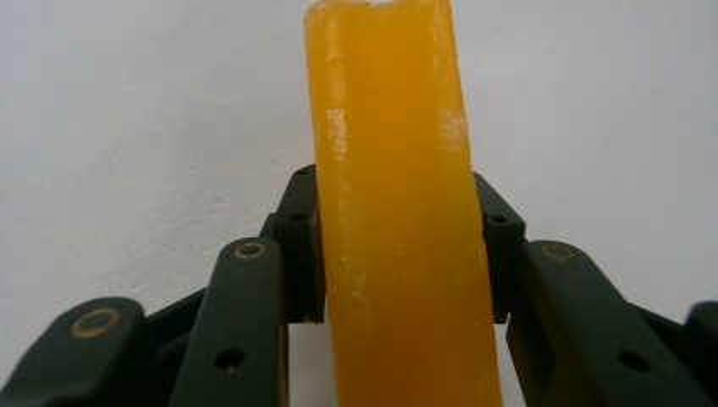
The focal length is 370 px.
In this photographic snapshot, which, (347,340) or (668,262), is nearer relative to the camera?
(347,340)

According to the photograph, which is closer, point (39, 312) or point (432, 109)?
point (432, 109)

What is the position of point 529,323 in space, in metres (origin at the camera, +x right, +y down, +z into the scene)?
(0.034, 0.024, 0.073)

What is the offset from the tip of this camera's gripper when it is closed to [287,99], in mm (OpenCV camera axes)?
(-37, -41, 27)

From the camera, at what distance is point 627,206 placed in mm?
136

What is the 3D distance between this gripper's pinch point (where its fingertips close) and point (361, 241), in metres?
0.04

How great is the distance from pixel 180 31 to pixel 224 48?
19 millimetres

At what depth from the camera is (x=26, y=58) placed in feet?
0.45

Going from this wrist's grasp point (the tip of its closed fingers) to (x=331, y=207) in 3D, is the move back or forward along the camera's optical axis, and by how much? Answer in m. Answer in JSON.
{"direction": "back", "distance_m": 0.035}

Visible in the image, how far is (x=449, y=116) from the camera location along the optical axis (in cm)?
7.8

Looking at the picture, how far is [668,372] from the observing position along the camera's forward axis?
0.05 metres

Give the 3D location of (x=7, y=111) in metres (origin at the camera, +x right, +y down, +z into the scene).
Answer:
(-0.130, -0.034, 0.136)

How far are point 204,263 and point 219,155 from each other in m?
0.04

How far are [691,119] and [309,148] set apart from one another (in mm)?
147

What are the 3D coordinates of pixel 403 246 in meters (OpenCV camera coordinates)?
(0.009, 0.009, 0.075)

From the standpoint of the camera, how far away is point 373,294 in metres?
0.07

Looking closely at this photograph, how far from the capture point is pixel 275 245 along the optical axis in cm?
7.8

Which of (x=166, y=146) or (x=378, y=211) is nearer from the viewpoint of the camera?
(x=378, y=211)

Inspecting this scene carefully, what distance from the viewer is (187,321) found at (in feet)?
0.23

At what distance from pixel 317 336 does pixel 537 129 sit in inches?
4.32

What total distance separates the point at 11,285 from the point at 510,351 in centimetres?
16.2

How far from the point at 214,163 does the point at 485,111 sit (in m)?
0.10

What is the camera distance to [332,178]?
3.03 inches

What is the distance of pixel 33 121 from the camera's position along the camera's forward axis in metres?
0.14

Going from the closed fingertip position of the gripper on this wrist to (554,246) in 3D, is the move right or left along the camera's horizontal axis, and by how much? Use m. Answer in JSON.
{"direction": "right", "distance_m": 0.031}
